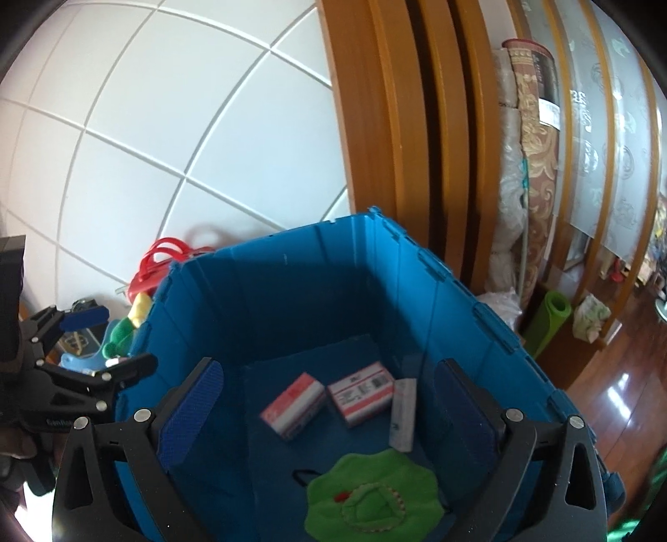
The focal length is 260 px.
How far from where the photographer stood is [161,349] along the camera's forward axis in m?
0.294

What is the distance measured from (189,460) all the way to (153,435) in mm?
277

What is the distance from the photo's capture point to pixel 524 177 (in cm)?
64.0

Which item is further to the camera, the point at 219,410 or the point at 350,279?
the point at 350,279

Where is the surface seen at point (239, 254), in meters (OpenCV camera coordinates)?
(-0.167, -0.058, 0.460)

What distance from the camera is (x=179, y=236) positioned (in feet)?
2.205

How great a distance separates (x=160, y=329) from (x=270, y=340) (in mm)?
288

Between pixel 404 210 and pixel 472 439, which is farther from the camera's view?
pixel 404 210

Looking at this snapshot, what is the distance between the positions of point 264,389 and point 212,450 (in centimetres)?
22.9

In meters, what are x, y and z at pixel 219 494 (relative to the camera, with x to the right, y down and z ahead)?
(-0.156, 0.296, 0.249)

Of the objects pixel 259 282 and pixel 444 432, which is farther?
pixel 259 282

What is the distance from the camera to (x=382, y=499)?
0.295 meters

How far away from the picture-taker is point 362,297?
56.5 centimetres

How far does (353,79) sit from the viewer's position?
1.504 ft

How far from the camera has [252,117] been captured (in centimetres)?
55.4

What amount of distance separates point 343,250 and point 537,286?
1.003m

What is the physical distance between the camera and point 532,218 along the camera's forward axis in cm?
69.4

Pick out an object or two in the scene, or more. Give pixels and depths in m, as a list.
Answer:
- pill box [403,411]: 0.362 m
- tissue pack [294,405]: 0.413 m
- green toy [375,496]: 0.302 m
- pink box [362,391]: 0.440 m
